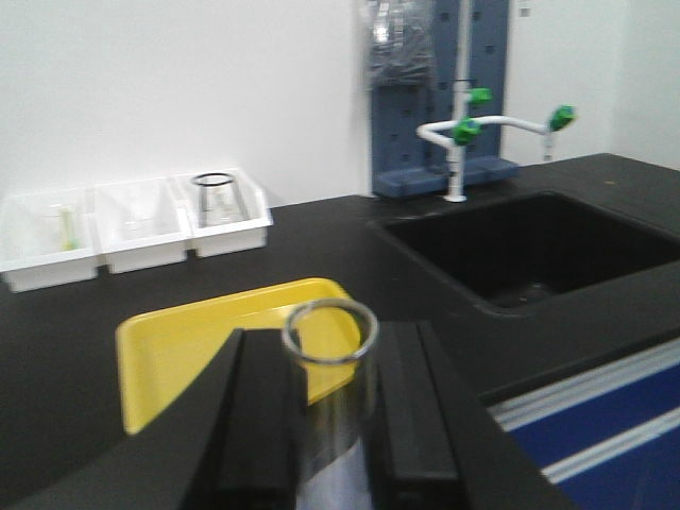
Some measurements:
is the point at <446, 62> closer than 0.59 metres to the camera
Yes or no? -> No.
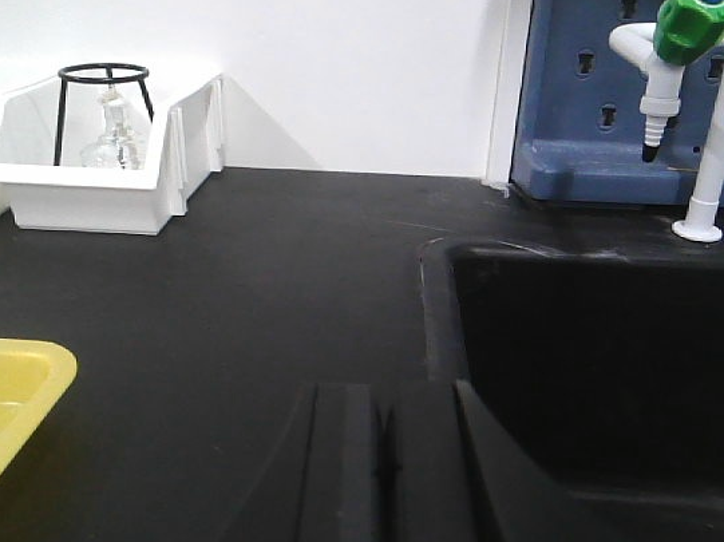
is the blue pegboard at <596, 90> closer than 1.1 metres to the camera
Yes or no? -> Yes.
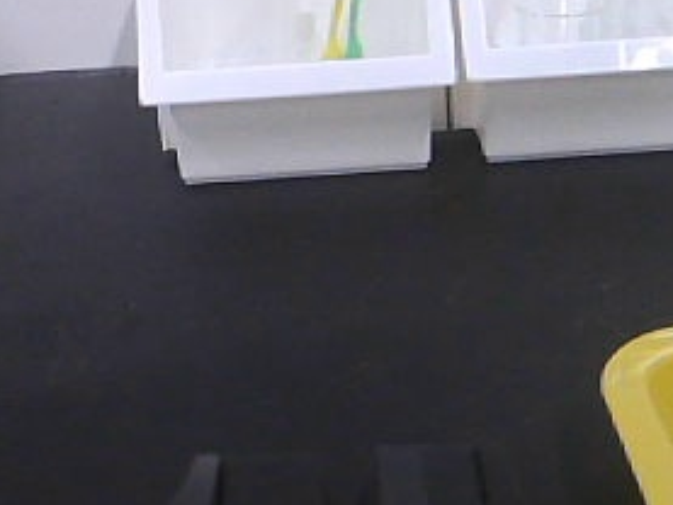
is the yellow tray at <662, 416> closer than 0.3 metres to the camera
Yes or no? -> No.
